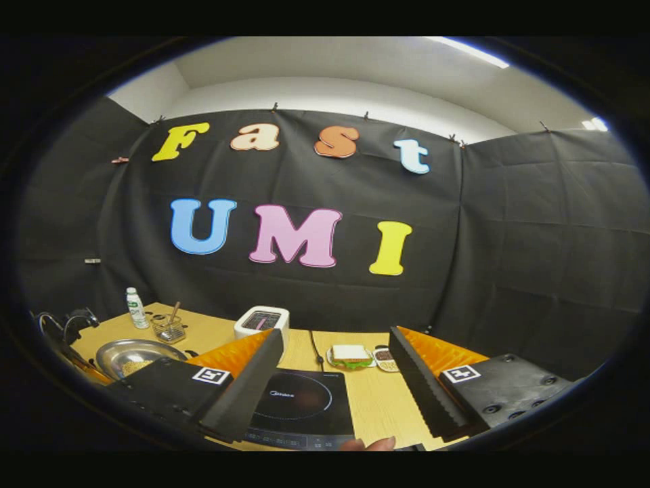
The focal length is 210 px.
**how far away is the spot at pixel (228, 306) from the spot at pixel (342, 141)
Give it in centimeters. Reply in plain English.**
Measured in 3D, the distance from the spot at pixel (342, 141) to the spot at pixel (228, 306) is 100.7 cm.

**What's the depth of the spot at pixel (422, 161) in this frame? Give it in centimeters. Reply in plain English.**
The spot at pixel (422, 161) has a depth from the camera of 84.8 cm.

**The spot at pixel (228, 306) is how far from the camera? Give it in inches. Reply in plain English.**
The depth of the spot at pixel (228, 306) is 32.2 in.

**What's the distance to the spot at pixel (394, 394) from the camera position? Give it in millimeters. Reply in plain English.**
In camera coordinates, the spot at pixel (394, 394) has a depth of 351 mm.

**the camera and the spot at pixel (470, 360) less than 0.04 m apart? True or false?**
False.

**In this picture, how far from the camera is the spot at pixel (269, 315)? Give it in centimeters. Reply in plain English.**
In camera coordinates, the spot at pixel (269, 315) has a depth of 59.3 cm.

